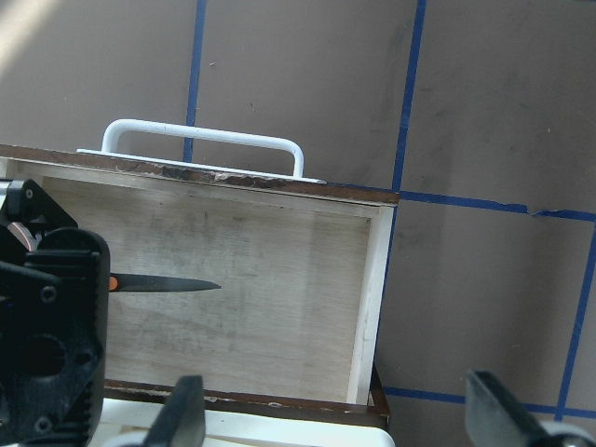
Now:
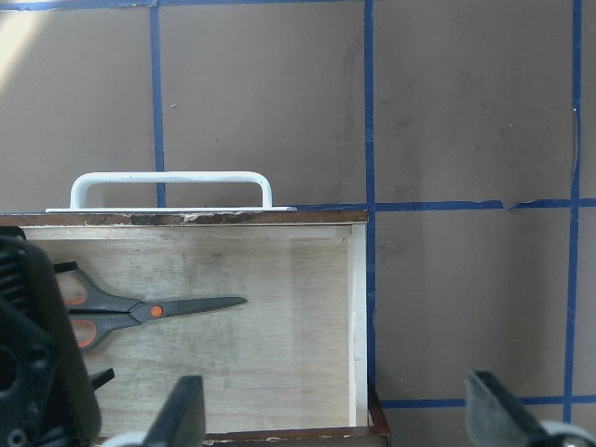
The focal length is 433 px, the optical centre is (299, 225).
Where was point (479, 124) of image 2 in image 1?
[517, 125]
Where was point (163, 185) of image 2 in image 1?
[191, 141]
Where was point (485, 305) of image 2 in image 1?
[494, 307]
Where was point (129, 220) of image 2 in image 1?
[160, 171]
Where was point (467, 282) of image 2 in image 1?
[480, 282]
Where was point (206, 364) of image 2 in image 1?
[214, 325]
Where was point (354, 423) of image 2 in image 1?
[353, 401]
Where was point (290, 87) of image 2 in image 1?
[331, 60]
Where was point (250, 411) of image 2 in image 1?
[251, 375]
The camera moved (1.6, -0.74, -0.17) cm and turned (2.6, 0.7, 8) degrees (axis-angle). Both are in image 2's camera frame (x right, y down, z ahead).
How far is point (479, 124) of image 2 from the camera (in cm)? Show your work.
Same point in image 1: (517, 125)
Lens distortion: small
With the camera's turn undone = (517, 125) rotated by (-2.6, -0.7, -8) degrees = (494, 118)
Parallax in x = 494 - 479 = 15 px
Pixels from centre = 494 - 299 = 195 px
Depth = (focal length * move right - pixels from centre * move ahead) / parallax = (433 * 1.6 - 195 * (-0.17)) / 15 = (692.8 - (-33.15)) / 15 = 725.95 / 15 = 48.4 cm
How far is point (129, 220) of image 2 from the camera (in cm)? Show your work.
Same point in image 1: (160, 171)
Lens distortion: small
With the camera's turn undone = (160, 171) rotated by (-2.6, -0.7, -8) degrees = (150, 211)
Parallax in x = 150 - 129 = 21 px
Pixels from centre = 150 - 299 = -149 px
Depth = (focal length * move right - pixels from centre * move ahead) / parallax = (433 * 1.6 - (-149) * (-0.17)) / 21 = (692.8 - 25.33) / 21 = 667.47 / 21 = 31.8 cm
